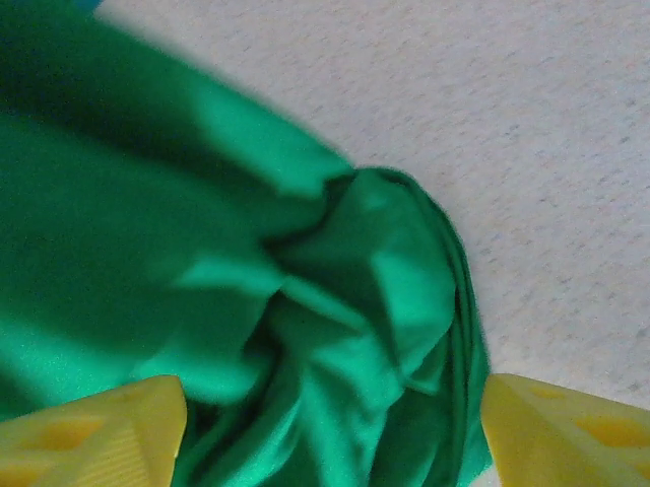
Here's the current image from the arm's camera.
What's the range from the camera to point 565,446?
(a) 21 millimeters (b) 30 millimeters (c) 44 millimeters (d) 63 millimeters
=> (d)
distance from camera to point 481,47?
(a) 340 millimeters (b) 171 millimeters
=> (a)
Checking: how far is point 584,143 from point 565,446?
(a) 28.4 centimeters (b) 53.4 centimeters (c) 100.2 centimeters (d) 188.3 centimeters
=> (a)
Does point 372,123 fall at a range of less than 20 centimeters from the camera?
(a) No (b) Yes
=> (a)
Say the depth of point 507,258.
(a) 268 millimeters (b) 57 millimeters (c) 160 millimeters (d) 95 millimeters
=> (a)
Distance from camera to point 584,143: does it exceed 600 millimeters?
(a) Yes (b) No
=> (b)
